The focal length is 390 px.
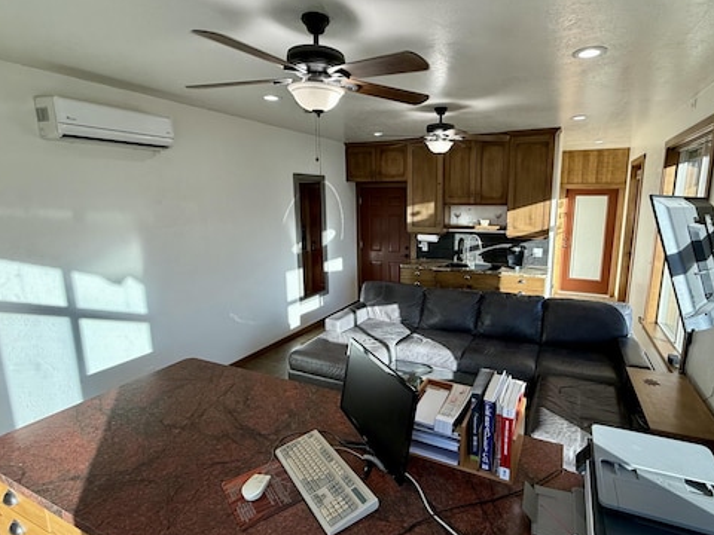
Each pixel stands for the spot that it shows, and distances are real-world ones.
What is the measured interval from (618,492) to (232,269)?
370cm

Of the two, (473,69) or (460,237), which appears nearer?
(473,69)

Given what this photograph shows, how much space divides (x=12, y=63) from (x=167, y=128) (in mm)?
876

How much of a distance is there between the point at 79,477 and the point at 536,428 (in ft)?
6.79

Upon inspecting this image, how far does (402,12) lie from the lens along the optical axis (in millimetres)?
1606

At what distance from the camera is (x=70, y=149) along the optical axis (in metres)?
2.76

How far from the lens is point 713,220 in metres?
1.29

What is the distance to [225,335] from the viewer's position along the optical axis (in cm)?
400

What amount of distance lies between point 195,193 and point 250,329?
1505 millimetres

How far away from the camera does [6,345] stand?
2517 millimetres

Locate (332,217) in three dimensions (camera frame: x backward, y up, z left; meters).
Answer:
(-5.47, 0.69, 0.30)

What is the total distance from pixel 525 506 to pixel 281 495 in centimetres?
71

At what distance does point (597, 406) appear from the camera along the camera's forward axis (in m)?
2.26

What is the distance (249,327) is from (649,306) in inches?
156

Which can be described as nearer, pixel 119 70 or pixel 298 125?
pixel 119 70

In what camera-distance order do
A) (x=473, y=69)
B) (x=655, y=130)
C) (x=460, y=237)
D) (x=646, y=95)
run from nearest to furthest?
(x=473, y=69) → (x=646, y=95) → (x=655, y=130) → (x=460, y=237)

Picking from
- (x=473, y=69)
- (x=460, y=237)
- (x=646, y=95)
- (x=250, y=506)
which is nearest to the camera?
(x=250, y=506)

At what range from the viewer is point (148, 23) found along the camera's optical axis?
1.85m

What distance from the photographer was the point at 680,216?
122 centimetres

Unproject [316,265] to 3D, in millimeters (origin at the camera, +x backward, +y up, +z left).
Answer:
(-5356, 32, 511)

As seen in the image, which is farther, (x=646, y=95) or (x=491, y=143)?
(x=491, y=143)

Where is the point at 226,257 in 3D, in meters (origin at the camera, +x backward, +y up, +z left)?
(-3.96, 0.10, 1.23)

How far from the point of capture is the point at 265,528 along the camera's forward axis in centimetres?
108
